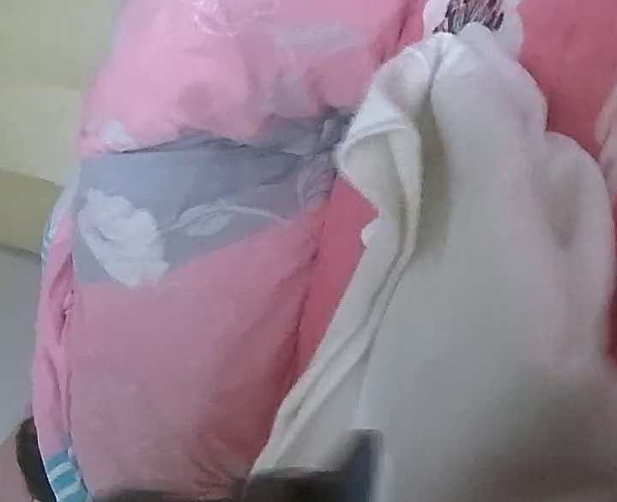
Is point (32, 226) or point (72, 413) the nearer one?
Point (72, 413) is closer.

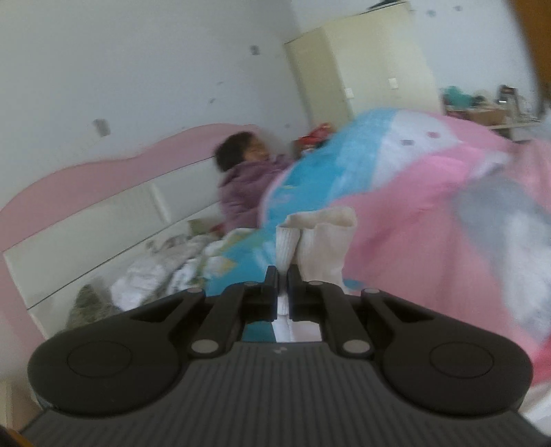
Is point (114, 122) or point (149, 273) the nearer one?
Point (149, 273) is closer.

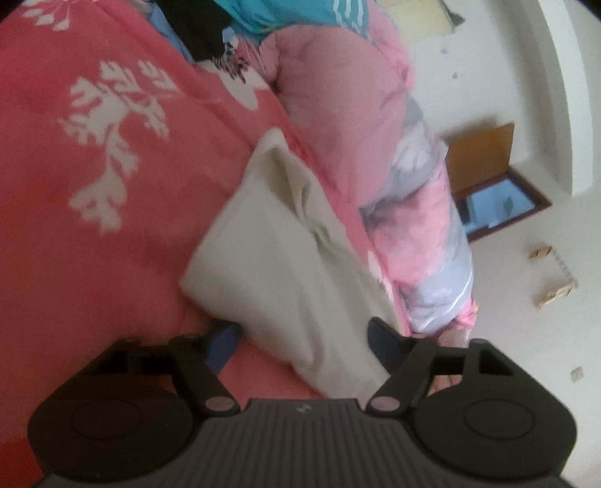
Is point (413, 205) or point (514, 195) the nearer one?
Point (413, 205) is closer.

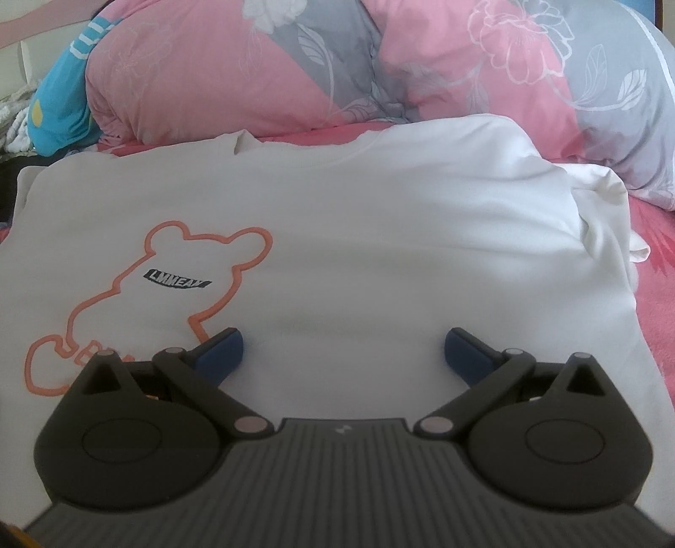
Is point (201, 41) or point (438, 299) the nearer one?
Point (438, 299) is closer.

